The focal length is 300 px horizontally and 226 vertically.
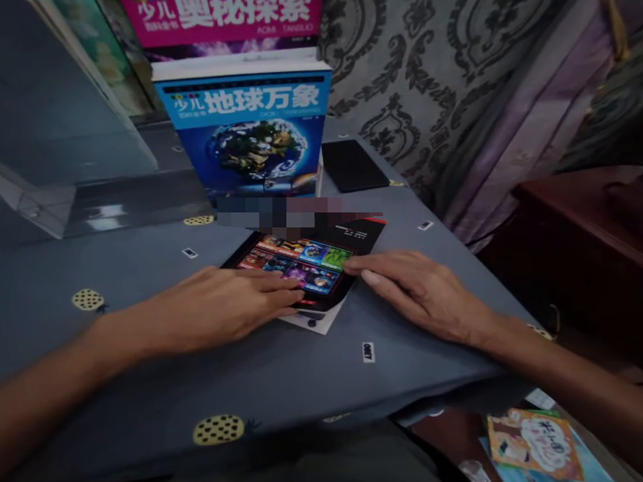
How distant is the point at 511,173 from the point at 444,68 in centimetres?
40.6

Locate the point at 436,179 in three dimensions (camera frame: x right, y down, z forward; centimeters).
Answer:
(35.9, -25.4, 100.1)

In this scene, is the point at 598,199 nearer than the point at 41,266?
No

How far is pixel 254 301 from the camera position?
0.691ft

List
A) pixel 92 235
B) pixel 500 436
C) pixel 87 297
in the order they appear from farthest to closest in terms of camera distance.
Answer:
pixel 500 436 > pixel 92 235 > pixel 87 297

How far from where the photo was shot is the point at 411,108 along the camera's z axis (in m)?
0.748

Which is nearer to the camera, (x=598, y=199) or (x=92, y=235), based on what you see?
(x=92, y=235)

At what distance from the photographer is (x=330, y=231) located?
37.3 cm

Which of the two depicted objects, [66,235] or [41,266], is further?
[66,235]

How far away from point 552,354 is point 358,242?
0.213 m

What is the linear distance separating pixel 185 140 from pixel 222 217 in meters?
0.138

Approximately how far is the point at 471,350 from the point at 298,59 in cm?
38.0

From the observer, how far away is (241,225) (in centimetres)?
38.1

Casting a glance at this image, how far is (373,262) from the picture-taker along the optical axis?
0.904 feet

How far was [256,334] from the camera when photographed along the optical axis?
0.274m

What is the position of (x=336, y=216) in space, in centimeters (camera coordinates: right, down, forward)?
(1.7, -4.0, 39.1)

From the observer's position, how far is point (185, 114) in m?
0.265

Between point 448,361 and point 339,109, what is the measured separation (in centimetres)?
66.9

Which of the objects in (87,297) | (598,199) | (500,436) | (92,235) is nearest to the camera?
(87,297)

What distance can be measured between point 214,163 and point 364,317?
273mm

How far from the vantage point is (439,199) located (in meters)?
1.039

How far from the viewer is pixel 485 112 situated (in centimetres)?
81.2

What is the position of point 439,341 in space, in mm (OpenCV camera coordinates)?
(108, 126, 281)
